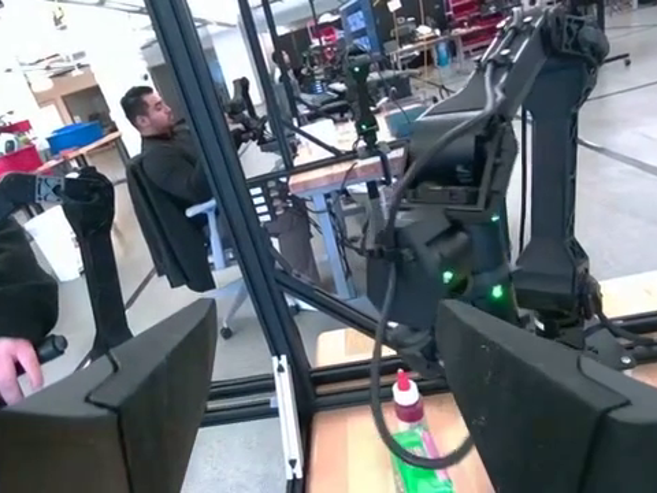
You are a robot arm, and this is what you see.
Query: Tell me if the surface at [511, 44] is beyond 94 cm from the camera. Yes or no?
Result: No.
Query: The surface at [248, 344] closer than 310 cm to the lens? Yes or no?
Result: Yes.
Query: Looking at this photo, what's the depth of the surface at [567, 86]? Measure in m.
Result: Roughly 0.49 m from the viewpoint.
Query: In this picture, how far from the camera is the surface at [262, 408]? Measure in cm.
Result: It's roughly 66 cm from the lens.
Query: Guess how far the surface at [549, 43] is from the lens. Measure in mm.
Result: I'd say 426 mm.
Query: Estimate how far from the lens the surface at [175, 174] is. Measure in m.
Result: Estimated at 2.01 m.
